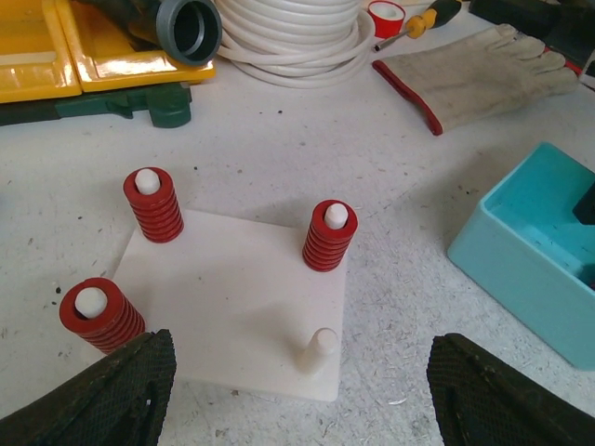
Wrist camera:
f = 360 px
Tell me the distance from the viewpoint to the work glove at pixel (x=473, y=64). About 17.2 in.
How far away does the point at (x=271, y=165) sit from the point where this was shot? About 13.1 in.
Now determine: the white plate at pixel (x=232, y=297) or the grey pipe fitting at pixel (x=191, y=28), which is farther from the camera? The grey pipe fitting.
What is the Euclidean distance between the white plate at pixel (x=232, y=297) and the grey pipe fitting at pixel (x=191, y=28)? About 9.5 in.
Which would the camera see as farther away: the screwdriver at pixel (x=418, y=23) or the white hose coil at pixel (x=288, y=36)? The screwdriver.
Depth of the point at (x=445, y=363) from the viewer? About 3.7 in.
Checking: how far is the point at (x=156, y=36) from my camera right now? About 12.4 in.
